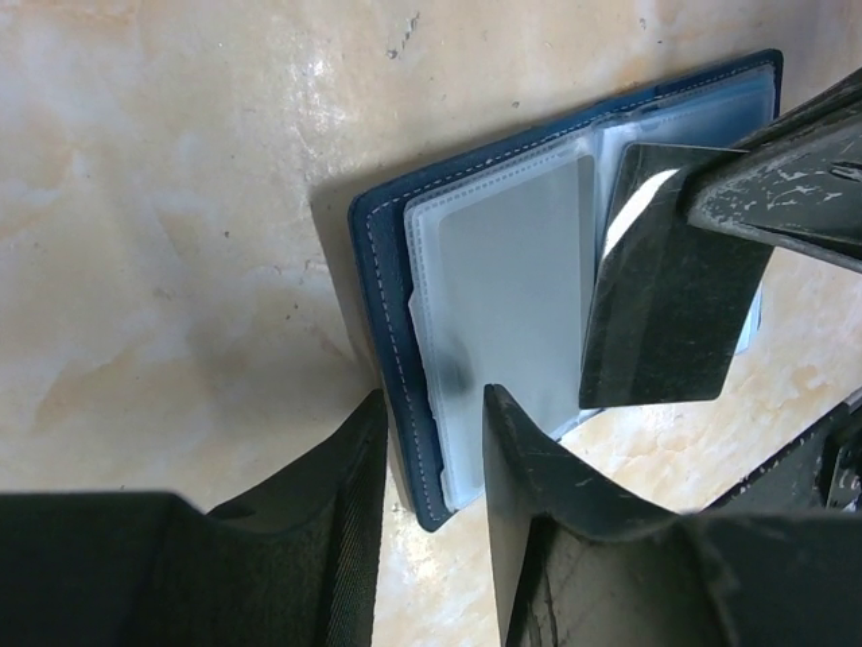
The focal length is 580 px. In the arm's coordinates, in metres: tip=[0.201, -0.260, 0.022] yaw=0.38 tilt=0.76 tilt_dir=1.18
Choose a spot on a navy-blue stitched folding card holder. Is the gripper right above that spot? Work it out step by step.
Navy-blue stitched folding card holder: at (477, 232)
Where the gripper would land: (433, 395)
Offset right in the image ≈ 0.011 m
Offset up in the image ≈ 0.042 m
Image right, in the arm's axes = (cos(yaw), sin(yaw)) = (cos(0.38), sin(0.38)) = (0.929, 0.371)
Image up, in the arm's axes = (-sin(yaw), cos(yaw)) = (-0.371, 0.929)
Move = offset right * image right + offset up * image up = 0.011 * (0.929, 0.371) + 0.042 * (-0.371, 0.929) = (-0.005, 0.043) m
New position = tip + move = (0.201, -0.260) + (-0.005, 0.043) = (0.196, -0.217) m
Distance to move = sqrt((-0.005)^2 + 0.043^2) = 0.043 m
Lined up (within 0.02 m)? 0.043 >= 0.02, so no
